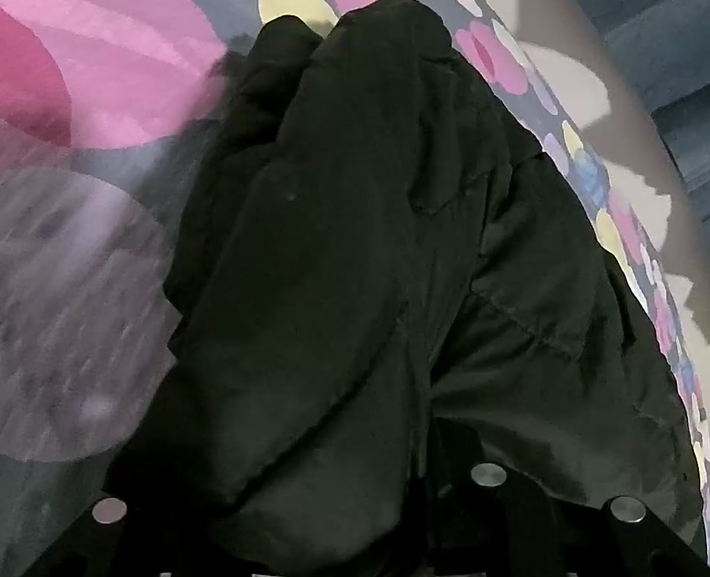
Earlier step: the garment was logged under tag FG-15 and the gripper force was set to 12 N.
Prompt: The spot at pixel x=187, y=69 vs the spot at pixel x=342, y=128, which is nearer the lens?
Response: the spot at pixel x=342, y=128

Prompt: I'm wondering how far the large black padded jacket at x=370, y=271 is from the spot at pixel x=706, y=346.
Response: 154.7 cm

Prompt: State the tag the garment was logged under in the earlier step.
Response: The garment was logged under tag FG-15.

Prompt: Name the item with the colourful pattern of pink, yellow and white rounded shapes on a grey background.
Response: Patterned bedding or fabric

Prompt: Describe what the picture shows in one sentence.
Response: A dark, padded garment with stitched seams lies bunched up on a grey fabric patterned with colourful rounded shapes, with black gripper parts at the bottom edge.

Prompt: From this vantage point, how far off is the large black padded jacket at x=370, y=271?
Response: 10.3 cm

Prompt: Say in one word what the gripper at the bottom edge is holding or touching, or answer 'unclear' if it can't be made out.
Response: Unclear

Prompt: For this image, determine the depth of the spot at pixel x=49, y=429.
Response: 8.4 cm

